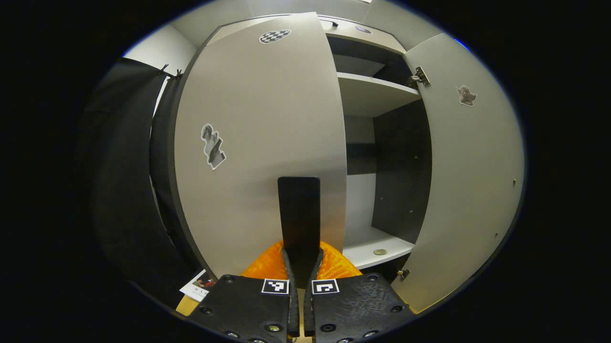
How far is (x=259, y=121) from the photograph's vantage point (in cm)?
16.8

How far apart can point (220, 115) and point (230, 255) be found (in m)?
0.228

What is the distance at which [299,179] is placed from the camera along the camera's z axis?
0.121 m

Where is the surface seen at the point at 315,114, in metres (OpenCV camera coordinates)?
(0.015, -0.083, 0.175)

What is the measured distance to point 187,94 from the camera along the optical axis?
14.5cm

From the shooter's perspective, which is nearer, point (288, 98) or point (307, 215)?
point (307, 215)

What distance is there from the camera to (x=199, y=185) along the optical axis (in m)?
0.165

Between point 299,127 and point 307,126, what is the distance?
0.034 feet

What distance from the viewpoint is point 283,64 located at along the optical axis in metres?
0.162

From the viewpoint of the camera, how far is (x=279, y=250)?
120 millimetres

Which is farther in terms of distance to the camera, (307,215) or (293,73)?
(293,73)

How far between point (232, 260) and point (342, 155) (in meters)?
0.240

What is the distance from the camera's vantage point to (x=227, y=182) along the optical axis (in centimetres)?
17.1

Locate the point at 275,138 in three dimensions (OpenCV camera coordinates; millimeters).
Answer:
(-33, -46, 173)

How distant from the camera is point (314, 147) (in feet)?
0.587

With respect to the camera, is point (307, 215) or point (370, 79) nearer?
point (307, 215)

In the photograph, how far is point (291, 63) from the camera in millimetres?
163

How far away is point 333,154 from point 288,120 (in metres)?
0.073

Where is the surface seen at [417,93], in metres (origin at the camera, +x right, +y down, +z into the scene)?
(0.218, -0.175, 0.190)

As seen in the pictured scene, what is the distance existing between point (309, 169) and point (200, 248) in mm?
221

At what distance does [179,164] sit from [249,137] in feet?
0.366
